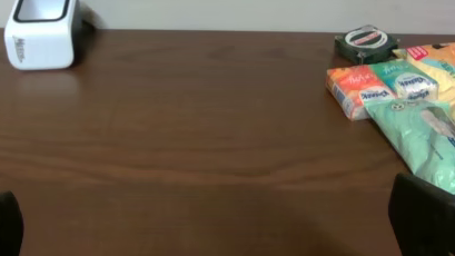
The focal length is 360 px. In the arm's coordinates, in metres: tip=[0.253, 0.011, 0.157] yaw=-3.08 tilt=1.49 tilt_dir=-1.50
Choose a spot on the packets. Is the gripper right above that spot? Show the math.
Packets: at (438, 108)
Going straight down, the gripper lands: below the picture
Offset right in the picture: about 0.244 m
Offset up in the picture: about 0.242 m
Picture right, in the arm's axes = (cos(yaw), sin(yaw)) = (cos(-3.08), sin(-3.08)) = (-0.998, -0.062)
Picture up, in the arm's axes = (-sin(yaw), cos(yaw)) = (0.062, -0.998)
Move = offset right * picture right + offset up * picture up = 0.244 * (-0.998, -0.062) + 0.242 * (0.062, -0.998) = (-0.229, -0.257) m
Target = tip + move = (0.253, 0.011) + (-0.229, -0.257) = (0.024, -0.246) m
Distance to move = sqrt((-0.229)^2 + (-0.257)^2) = 0.344 m
Lined up (within 0.02 m)? 0.344 >= 0.02, so no
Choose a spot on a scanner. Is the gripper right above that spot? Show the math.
Scanner: at (42, 26)
Going straight down, the gripper lands: below the picture
Offset right in the picture: about -0.202 m
Offset up in the picture: about 0.376 m
Picture right, in the arm's axes = (cos(yaw), sin(yaw)) = (cos(-3.08), sin(-3.08)) = (-0.998, -0.062)
Picture up, in the arm's axes = (-sin(yaw), cos(yaw)) = (0.062, -0.998)
Move = offset right * picture right + offset up * picture up = -0.202 * (-0.998, -0.062) + 0.376 * (0.062, -0.998) = (0.225, -0.363) m
Target = tip + move = (0.253, 0.011) + (0.225, -0.363) = (0.478, -0.352) m
Distance to move = sqrt(0.225^2 + (-0.363)^2) = 0.427 m
Lined up (within 0.02 m)? 0.427 >= 0.02, so no
